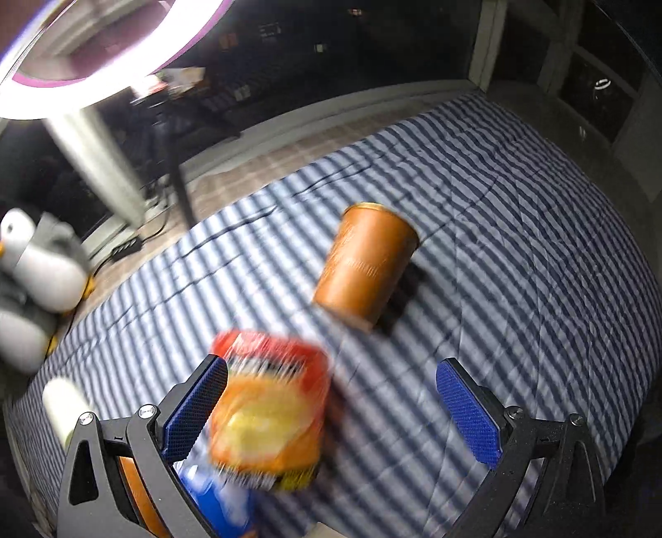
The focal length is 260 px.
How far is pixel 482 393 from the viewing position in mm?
77

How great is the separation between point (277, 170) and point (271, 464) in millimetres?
344

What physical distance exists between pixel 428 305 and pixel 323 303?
108 millimetres

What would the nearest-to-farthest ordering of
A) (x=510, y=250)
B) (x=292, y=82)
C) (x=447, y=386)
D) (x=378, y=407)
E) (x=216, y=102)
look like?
(x=447, y=386) → (x=378, y=407) → (x=510, y=250) → (x=216, y=102) → (x=292, y=82)

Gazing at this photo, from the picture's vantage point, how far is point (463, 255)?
25.4cm

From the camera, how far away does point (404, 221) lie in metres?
0.20

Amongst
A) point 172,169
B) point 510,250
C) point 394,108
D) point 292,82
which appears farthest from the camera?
point 394,108

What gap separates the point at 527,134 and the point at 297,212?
45.5 centimetres

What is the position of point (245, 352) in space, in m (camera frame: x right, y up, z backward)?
(-0.052, -0.042, -0.143)

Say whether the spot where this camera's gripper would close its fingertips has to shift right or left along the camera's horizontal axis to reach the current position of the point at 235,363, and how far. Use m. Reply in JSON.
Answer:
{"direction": "left", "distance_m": 0.058}

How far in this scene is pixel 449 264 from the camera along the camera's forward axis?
0.821 ft

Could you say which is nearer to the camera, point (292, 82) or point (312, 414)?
point (312, 414)

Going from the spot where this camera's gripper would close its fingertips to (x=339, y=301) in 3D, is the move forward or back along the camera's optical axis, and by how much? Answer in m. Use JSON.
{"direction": "forward", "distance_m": 0.057}

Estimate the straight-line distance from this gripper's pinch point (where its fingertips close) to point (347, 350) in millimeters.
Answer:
95

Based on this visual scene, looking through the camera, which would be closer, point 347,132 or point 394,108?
point 347,132

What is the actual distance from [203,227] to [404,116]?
418mm

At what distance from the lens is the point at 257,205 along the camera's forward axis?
0.29 metres

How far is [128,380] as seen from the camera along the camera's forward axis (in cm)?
20.9

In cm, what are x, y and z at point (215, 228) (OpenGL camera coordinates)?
(-14.1, 6.5, -27.9)

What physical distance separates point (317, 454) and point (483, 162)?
0.41 meters

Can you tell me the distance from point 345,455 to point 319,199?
270 millimetres

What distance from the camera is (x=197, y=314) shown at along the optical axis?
0.789 feet

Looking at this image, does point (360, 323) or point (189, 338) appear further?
point (189, 338)

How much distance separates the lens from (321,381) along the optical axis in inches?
6.12

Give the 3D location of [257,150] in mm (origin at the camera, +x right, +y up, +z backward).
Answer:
(-120, 211, -358)

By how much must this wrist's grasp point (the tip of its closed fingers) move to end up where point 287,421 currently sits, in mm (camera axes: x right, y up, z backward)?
(-26, -46, 0)

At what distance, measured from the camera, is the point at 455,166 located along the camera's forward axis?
303 millimetres
